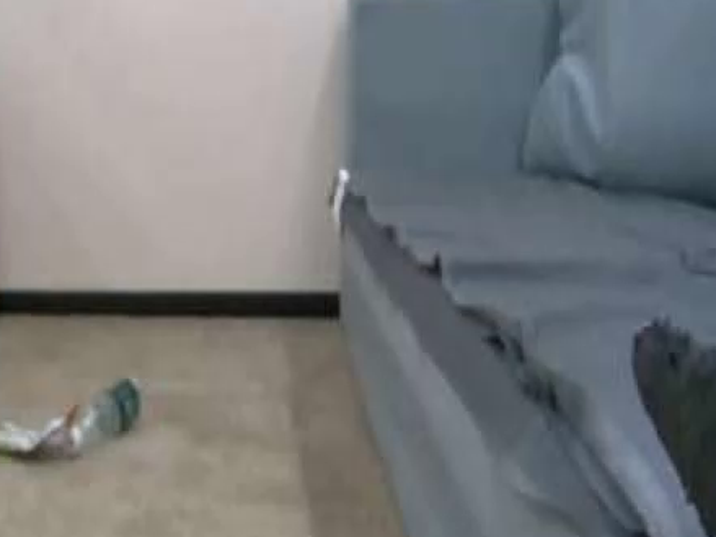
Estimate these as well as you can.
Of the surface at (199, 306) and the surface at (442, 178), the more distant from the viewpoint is the surface at (199, 306).
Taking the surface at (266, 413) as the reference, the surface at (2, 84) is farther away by 0.32 m.
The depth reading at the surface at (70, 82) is 1.77 m.
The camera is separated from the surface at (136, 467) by 1.20 m.
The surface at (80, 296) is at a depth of 1.84 m.
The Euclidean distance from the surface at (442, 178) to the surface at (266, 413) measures 0.48 m.
